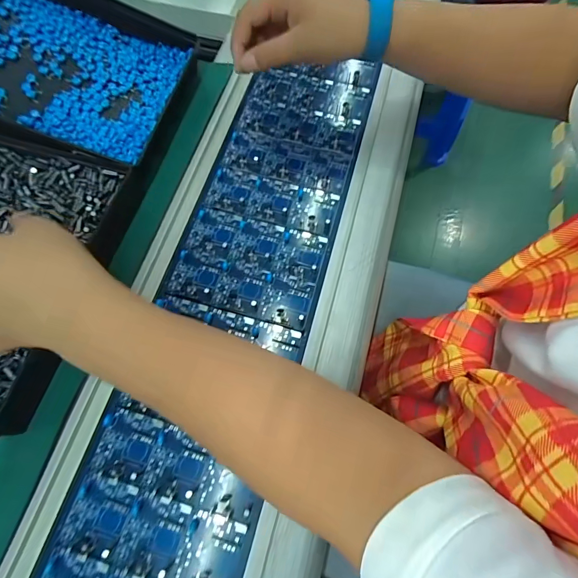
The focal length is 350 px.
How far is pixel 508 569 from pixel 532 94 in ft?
1.254

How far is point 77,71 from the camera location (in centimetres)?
34.2

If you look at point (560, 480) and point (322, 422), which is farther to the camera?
point (322, 422)

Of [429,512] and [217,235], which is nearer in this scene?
[429,512]

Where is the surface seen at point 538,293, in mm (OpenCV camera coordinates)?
(178, 3, 252)

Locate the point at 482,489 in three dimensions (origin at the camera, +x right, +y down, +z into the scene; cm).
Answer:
(9.8, 10.1, 17.8)

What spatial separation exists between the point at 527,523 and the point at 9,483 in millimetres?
510

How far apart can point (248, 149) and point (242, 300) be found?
0.165 metres

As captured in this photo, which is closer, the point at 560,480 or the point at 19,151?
the point at 560,480

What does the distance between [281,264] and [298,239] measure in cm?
3.0

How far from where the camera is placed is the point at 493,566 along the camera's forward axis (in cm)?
14.2

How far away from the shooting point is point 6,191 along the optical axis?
310 mm

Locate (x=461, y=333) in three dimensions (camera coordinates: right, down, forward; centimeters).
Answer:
(13.1, 3.4, 26.9)

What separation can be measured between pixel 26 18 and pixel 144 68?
0.112 meters

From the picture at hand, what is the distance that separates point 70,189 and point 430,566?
0.359m

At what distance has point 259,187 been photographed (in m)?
0.349

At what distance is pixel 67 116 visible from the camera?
0.326 m

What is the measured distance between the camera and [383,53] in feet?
1.053

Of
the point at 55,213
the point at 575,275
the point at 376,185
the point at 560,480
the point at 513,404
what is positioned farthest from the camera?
the point at 376,185

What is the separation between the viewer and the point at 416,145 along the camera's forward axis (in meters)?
1.063

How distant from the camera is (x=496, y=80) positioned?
0.335m

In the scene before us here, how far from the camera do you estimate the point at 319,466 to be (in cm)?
18.9

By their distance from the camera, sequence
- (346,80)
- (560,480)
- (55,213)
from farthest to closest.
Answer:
1. (346,80)
2. (55,213)
3. (560,480)
